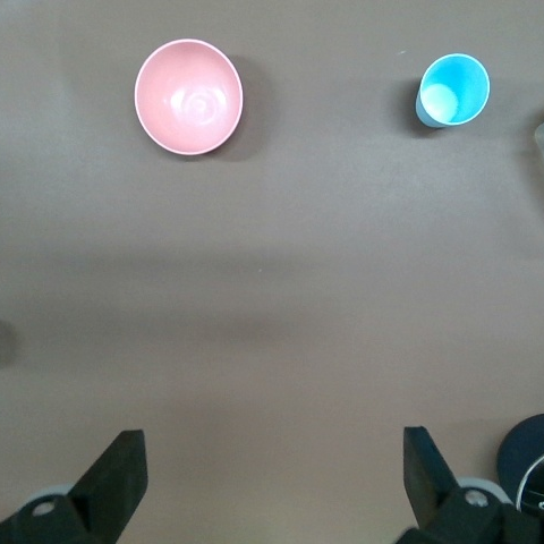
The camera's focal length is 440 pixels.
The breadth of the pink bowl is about 0.132 metres.
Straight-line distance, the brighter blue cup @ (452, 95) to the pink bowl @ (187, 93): 0.340 metres.
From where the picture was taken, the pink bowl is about 0.564 metres away.
